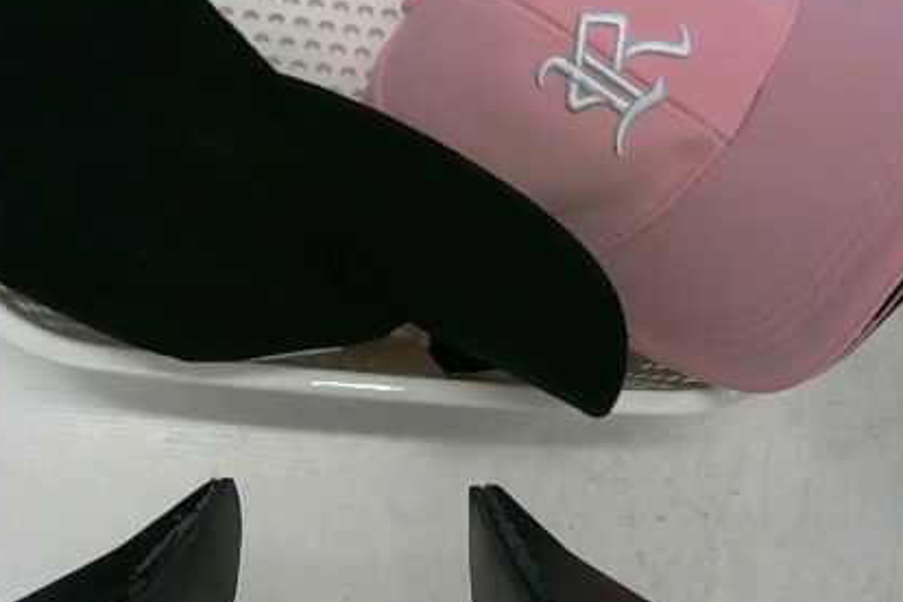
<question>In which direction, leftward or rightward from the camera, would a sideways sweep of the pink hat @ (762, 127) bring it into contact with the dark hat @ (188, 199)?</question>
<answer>leftward</answer>
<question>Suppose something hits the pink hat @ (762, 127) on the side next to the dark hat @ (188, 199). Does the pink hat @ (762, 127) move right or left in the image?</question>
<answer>right</answer>
